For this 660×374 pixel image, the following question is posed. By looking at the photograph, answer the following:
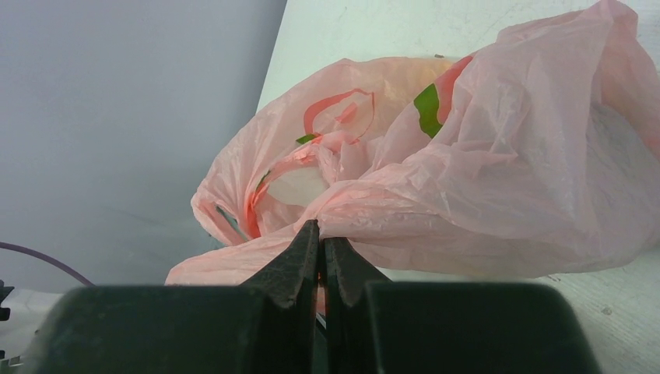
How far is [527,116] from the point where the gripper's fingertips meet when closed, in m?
0.105

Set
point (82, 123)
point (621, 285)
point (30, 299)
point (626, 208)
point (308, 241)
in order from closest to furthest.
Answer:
point (308, 241), point (626, 208), point (621, 285), point (30, 299), point (82, 123)

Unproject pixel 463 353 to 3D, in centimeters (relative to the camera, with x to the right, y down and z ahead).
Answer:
(1.2, 1.5, 3.0)

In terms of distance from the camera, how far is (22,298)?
37.5 cm

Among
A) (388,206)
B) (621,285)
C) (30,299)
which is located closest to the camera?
(388,206)

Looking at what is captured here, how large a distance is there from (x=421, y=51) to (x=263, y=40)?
0.417 metres

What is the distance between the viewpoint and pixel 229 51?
66.6 centimetres

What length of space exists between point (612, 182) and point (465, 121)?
0.103 m

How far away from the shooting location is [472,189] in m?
0.138

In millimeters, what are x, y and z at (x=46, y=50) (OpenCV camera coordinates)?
(-434, -210, 515)

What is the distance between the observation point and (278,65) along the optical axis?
0.640m

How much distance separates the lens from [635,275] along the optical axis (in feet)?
0.743

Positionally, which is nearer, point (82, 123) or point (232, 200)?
point (232, 200)

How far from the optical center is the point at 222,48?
654 millimetres

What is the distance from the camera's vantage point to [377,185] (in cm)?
14.0

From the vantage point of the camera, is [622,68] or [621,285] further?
[621,285]

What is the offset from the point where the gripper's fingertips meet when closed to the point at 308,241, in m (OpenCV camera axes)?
(-0.003, 0.000, -0.035)

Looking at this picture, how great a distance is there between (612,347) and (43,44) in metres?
0.765

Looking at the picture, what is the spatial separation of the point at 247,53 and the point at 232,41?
1.43 inches

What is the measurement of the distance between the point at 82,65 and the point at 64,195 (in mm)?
235

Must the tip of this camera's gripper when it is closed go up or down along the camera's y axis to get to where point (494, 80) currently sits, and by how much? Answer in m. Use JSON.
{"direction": "up", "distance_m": 0.068}

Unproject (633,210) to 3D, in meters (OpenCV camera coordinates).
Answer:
(0.171, 0.014, 0.187)

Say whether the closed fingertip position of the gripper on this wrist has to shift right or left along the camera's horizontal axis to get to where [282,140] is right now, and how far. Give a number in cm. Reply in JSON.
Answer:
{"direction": "left", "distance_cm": 3.7}

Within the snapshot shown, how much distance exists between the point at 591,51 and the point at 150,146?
683 mm

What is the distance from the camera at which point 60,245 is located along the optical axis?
63.3cm

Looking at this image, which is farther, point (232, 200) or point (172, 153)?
point (172, 153)

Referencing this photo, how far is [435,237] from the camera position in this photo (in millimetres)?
142
